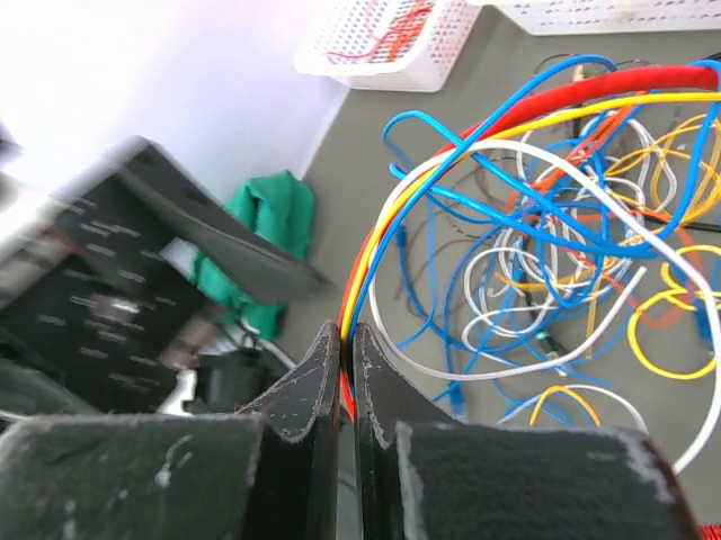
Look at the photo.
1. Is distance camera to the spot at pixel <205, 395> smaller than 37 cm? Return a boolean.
False
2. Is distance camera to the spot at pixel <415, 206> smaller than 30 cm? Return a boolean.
False
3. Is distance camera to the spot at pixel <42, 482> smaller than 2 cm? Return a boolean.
False
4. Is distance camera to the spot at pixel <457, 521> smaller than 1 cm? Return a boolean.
False
